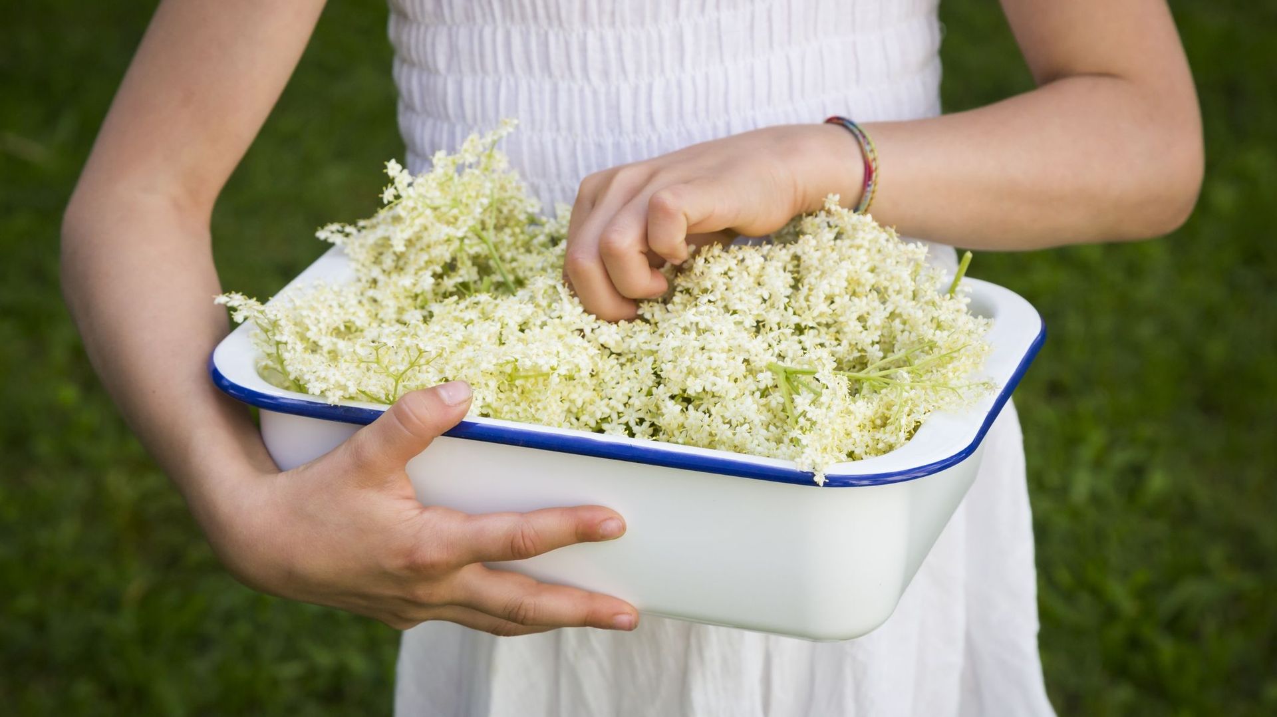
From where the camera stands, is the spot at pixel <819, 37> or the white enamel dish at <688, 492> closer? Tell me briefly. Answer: the white enamel dish at <688, 492>
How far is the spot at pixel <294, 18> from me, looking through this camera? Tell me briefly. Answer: Depth: 86.5 cm.
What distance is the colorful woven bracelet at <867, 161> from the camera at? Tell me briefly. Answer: Approximately 81.9 cm.
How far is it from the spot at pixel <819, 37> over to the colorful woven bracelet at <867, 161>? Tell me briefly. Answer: About 11.2 cm.
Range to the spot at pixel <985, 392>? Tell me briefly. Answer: Around 72.8 cm.
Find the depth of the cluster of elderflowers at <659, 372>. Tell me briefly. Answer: I'd say 76.4 cm.
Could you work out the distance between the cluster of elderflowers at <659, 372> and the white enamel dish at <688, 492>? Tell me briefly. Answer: It comes to 7.1 cm.
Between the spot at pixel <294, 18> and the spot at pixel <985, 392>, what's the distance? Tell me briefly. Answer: Roughly 39.3 cm.
